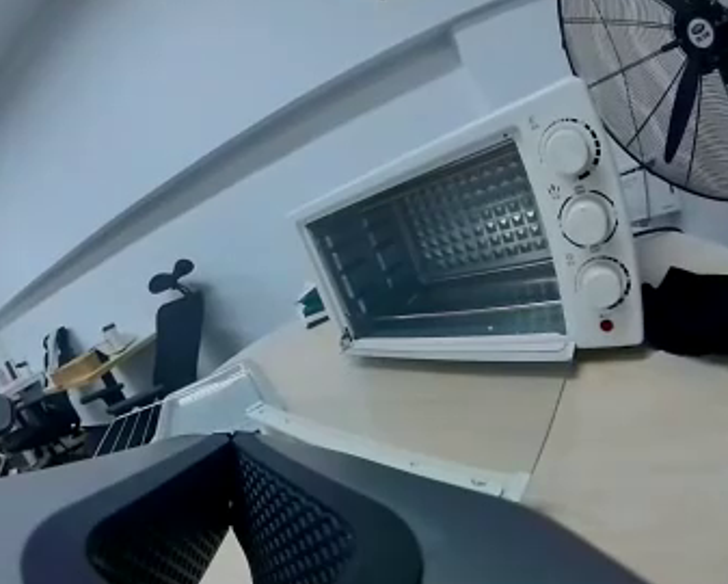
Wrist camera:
Input: What's the camera's distance to the white toaster oven at 474,243?
Output: The white toaster oven at 474,243 appears at a camera distance of 24.5 inches.
Input: Tell me the distance between the camera and the point at 472,368.
Output: From where the picture was taken, the point at 472,368 is about 16.9 inches away.
Input: Give me the depth of the point at 52,353.
Output: The depth of the point at 52,353 is 70.0 inches.
Input: Of the point at 316,373 and the point at 141,115, which is a longer way from the camera?
Output: Of the point at 316,373 and the point at 141,115, the one sitting further away is the point at 141,115.
Input: Which is nearer to us in this shot, the point at 89,416 or the point at 206,386?
Output: Looking at the point at 89,416 and the point at 206,386, the camera sits closer to the point at 206,386.
Input: So how far is the point at 89,416 from the white toaster oven at 474,243?
Output: Straight-line distance, the point at 89,416 to the white toaster oven at 474,243: 114.5 inches.
Input: What's the distance to the point at 33,48 from the camera position?
Output: The point at 33,48 lies at roughly 42.1 inches from the camera.
